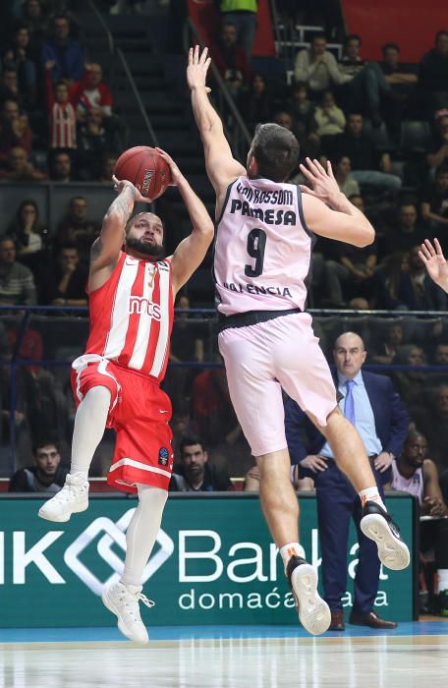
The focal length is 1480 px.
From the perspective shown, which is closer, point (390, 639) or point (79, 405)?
point (79, 405)

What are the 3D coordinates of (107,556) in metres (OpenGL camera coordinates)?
(-0.91, -1.67, -11.65)

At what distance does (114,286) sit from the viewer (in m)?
9.11

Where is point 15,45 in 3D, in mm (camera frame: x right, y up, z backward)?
(-2621, 3743, -18641)

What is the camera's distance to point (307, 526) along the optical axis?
11977 mm

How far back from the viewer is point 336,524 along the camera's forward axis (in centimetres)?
1152

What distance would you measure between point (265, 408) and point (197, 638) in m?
3.08

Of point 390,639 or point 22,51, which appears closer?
point 390,639

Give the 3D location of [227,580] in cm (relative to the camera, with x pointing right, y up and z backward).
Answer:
(3, -188, -1180)

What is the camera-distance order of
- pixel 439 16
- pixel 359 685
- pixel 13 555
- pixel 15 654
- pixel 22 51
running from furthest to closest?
pixel 439 16, pixel 22 51, pixel 13 555, pixel 15 654, pixel 359 685

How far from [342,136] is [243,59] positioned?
79.4 inches

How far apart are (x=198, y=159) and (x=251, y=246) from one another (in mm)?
11755

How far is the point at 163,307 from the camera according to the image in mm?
9281

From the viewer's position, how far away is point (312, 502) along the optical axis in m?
12.0

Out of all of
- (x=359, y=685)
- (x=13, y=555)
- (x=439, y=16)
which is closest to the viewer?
(x=359, y=685)

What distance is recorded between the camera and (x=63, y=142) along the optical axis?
18.0 metres

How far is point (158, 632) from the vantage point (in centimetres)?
1127

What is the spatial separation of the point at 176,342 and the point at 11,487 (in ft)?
6.92

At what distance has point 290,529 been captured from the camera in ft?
26.9

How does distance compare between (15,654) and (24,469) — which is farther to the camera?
(24,469)

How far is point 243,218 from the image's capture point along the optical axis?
27.5 ft

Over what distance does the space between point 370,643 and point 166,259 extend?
3.04 m

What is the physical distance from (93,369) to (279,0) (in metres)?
15.3
